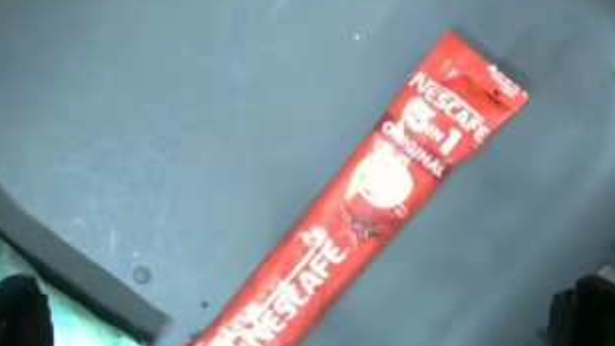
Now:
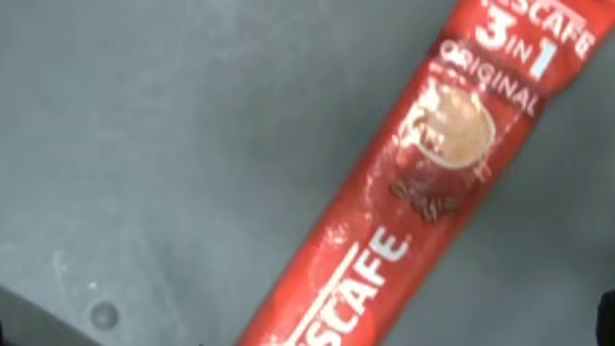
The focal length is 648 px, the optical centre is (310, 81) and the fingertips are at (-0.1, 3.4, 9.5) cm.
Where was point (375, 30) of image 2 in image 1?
[341, 105]
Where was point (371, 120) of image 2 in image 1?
[332, 166]
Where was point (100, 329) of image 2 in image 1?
[138, 283]
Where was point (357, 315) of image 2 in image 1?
[308, 295]
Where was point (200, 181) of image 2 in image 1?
[212, 193]
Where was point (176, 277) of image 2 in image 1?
[191, 255]
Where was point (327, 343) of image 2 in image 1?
[287, 310]
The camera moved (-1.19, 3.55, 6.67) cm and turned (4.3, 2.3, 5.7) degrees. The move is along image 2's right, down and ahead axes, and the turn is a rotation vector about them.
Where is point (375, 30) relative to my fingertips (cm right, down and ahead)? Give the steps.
Match in image 1: (341, 105)
Lens distortion: small
Corrected for the turn = (341, 105) rotated by (-4.3, -2.3, -5.7) degrees = (320, 152)
Disparity in y = 152 - 30 = 122 px
Pixels from centre = 152 - 81 = 71 px
Depth = (focal length × move down - pixels from centre × move ahead) / disparity = (648 × 3.55 - 71 × 6.67) / 122 = (2300.4 - 473.57) / 122 = 1826.83 / 122 = 15.0 cm
Right of the camera = (x - centre x) × depth / focal length = (375 - 310) × 15.0 / 648 = 1.5 cm
Down from the camera = (y - centre y) × depth / focal length = (30 - 81) × 15.0 / 648 = -1.2 cm
Offset = (right, down, depth) - fingertips = (1.5, -1.2, 15.0) - (-0.1, 3.4, 9.5) = (1.6, -4.6, 5.5) cm
Is that point where the fingertips would close? no
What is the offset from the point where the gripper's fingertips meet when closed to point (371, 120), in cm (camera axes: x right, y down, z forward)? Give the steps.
Match in image 1: (332, 166)
Lens distortion: small
Corrected for the turn = (332, 166) rotated by (-4.3, -2.3, -5.7) degrees = (317, 215)
Disparity in y = 215 - 120 = 95 px
Pixels from centre = 215 - 81 = 134 px
Depth = (focal length × move down - pixels from centre × move ahead) / disparity = (648 × 3.55 - 134 × 6.67) / 95 = (2300.4 - 893.78) / 95 = 1406.62 / 95 = 14.8 cm
Right of the camera = (x - centre x) × depth / focal length = (371 - 310) × 14.8 / 648 = 1.4 cm
Down from the camera = (y - centre y) × depth / focal length = (120 - 81) × 14.8 / 648 = 0.9 cm
Offset = (right, down, depth) - fingertips = (1.4, 0.9, 14.8) - (-0.1, 3.4, 9.5) = (1.5, -2.5, 5.3) cm
Is that point where the fingertips would close? no
